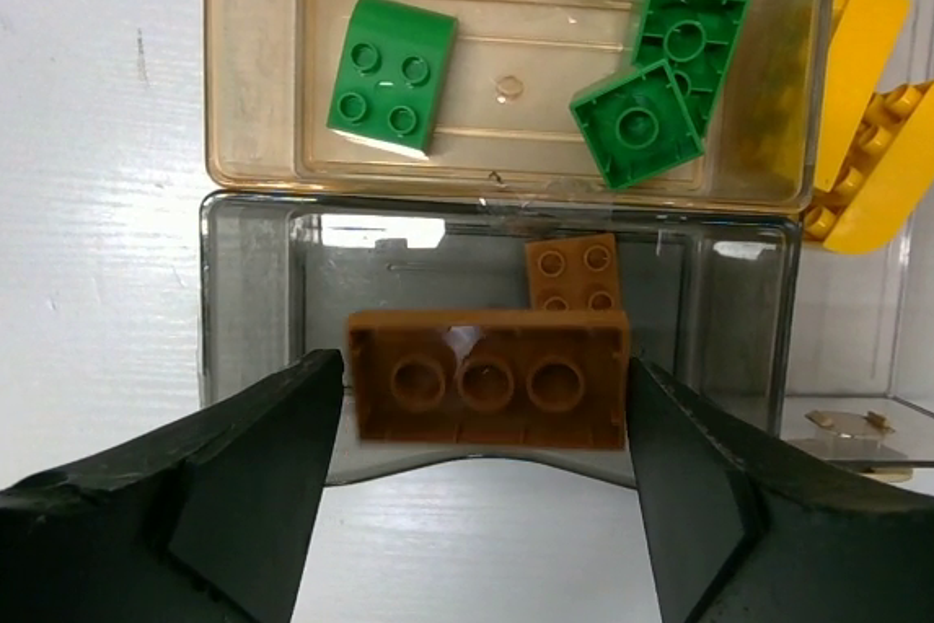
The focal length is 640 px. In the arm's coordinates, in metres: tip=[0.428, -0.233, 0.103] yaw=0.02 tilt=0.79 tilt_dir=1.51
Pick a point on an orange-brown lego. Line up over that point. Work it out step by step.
Orange-brown lego: at (442, 375)
Going straight down, the gripper lands at: (479, 371)
Error right in the image ~ -0.009 m
Error up in the image ~ 0.002 m
Image right, in the arm's axes = (cos(yaw), sin(yaw)) = (cos(0.02), sin(0.02)) = (1.000, 0.020)
Image up, in the arm's axes = (-sin(yaw), cos(yaw)) = (-0.020, 1.000)
Move = error right * image right + error up * image up = -0.009 * (1.000, 0.020) + 0.002 * (-0.020, 1.000) = (-0.009, 0.002) m
Target = tip + move = (0.428, -0.233) + (-0.009, 0.002) = (0.419, -0.231) m
Length of the move = sqrt((-0.009)**2 + 0.002**2) = 0.009 m
Lined up already (within 0.02 m)? 0.009 < 0.02, so yes
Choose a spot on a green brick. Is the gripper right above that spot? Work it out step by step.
Green brick: at (398, 44)
Going straight down, the gripper lands at: (479, 371)
Error right in the image ~ -0.024 m
Error up in the image ~ 0.093 m
Image right, in the arm's axes = (cos(yaw), sin(yaw)) = (cos(0.02), sin(0.02)) = (1.000, 0.020)
Image up, in the arm's axes = (-sin(yaw), cos(yaw)) = (-0.020, 1.000)
Move = error right * image right + error up * image up = -0.024 * (1.000, 0.020) + 0.093 * (-0.020, 1.000) = (-0.026, 0.093) m
Target = tip + move = (0.428, -0.233) + (-0.026, 0.093) = (0.402, -0.140) m
Length of the move = sqrt((-0.026)**2 + 0.093**2) = 0.097 m
Lined up (within 0.02 m)? 0.097 >= 0.02, so no
